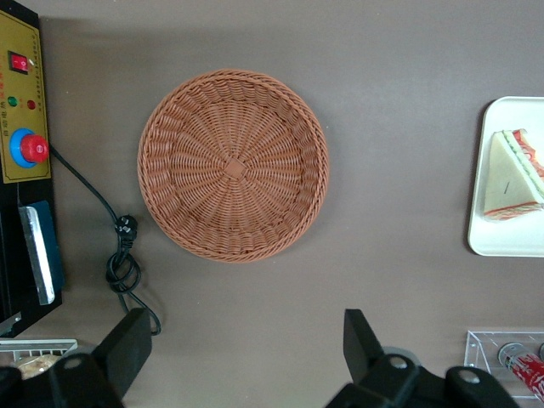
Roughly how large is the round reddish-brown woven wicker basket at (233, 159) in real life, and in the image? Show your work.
Physical span ~ 29.2 cm
Edges: (232, 70), (232, 262)
Apparent span = 262 - 70 = 192 px
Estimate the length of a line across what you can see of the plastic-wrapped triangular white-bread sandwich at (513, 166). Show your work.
Physical span ~ 14.1 cm
Edges: (513, 131), (513, 217)
Apparent span = 217 - 131 = 86 px
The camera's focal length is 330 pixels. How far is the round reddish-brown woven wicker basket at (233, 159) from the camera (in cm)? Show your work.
Distance = focal length * physical span / apparent span = 330 * 29.2 / 192 = 50.2 cm
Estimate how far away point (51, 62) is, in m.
0.53
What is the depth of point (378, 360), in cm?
10.8
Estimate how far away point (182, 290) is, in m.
0.60
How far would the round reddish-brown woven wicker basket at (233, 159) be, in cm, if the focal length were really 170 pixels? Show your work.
Distance = focal length * physical span / apparent span = 170 * 29.2 / 192 = 25.9 cm
